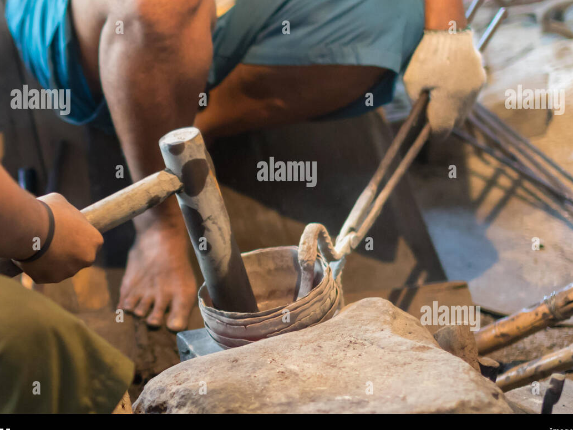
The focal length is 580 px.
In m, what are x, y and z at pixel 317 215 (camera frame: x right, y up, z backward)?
(0.07, 0.00, -1.40)

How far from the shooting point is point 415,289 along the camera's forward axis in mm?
1201

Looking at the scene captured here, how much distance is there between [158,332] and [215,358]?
434 millimetres

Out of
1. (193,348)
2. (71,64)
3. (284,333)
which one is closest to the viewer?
(284,333)

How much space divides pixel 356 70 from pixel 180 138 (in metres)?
0.59

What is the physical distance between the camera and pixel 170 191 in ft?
2.51

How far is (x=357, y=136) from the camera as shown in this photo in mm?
1543

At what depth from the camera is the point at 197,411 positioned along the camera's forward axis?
2.04 feet

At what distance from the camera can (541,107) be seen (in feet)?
6.09

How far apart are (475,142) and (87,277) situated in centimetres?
112

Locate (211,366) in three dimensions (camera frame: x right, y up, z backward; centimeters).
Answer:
(-9, -18, -70)

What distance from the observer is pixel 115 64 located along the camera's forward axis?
1.00 m

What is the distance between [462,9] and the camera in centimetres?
126

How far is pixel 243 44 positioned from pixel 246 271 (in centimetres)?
53

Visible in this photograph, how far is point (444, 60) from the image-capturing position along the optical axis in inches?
47.2

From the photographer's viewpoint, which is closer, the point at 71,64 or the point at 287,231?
the point at 71,64

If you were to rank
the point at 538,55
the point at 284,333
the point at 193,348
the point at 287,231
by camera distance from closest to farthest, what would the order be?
1. the point at 284,333
2. the point at 193,348
3. the point at 287,231
4. the point at 538,55

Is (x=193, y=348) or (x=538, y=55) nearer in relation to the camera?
(x=193, y=348)

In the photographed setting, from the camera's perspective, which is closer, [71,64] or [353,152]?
[71,64]

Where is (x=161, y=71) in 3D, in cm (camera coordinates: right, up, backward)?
(-22, 25, -99)

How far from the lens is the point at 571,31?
7.11 feet

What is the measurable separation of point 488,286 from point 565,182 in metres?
0.47

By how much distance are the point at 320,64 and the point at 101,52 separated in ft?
1.46
